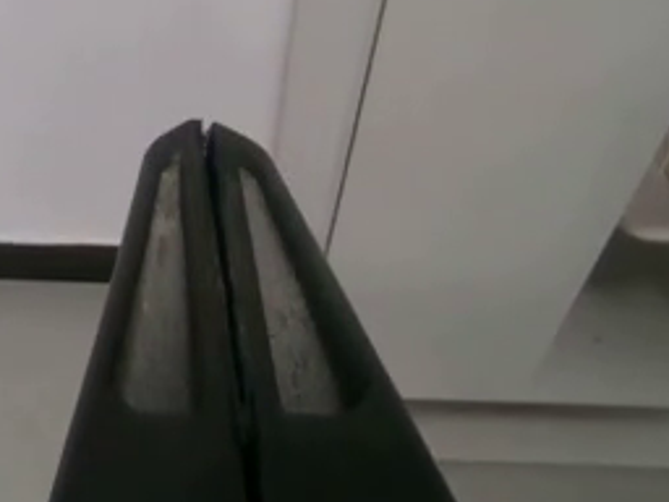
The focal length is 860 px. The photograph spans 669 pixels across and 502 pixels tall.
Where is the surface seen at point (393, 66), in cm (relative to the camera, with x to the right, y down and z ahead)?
(4.4, -14.6, 69.6)

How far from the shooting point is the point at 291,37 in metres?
1.020

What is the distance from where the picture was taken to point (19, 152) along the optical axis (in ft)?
3.549

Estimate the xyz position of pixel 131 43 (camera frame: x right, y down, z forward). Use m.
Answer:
(-0.241, -0.249, 0.987)

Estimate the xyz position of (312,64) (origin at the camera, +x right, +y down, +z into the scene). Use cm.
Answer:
(-2.5, -19.3, 88.7)

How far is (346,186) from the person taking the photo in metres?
0.789

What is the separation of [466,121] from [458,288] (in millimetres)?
227

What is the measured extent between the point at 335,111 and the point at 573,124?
199 mm

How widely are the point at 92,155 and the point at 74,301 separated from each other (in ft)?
0.850

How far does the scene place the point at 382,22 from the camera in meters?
0.664

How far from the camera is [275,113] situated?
110.1 centimetres

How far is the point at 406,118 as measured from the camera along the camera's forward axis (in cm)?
74.3

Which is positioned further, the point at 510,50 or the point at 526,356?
the point at 526,356

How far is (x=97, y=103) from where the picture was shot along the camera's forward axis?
1.045 meters

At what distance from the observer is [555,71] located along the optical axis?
73.4 centimetres

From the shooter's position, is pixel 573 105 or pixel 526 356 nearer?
pixel 573 105

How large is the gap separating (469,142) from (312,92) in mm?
187

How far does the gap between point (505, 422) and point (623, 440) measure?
159 millimetres

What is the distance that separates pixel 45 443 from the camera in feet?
3.496

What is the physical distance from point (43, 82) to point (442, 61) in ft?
1.770
